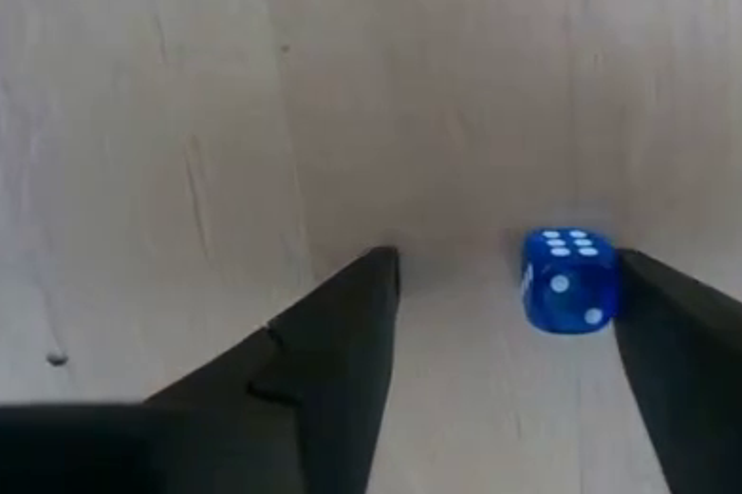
The distance from the fingertips to the small blue die at column 570, row 282 is 0.017m.
